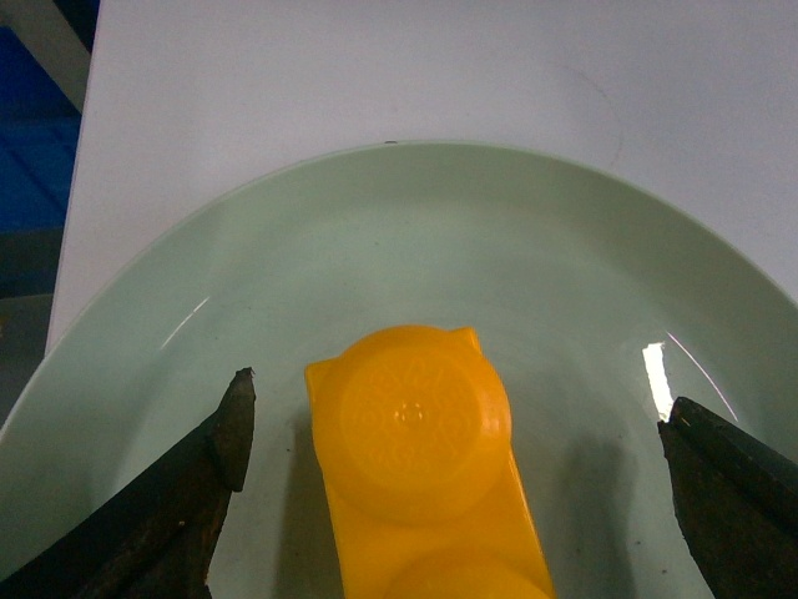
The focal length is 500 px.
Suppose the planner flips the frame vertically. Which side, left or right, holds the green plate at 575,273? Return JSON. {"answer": "right"}
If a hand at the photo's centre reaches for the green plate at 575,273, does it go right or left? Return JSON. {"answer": "right"}
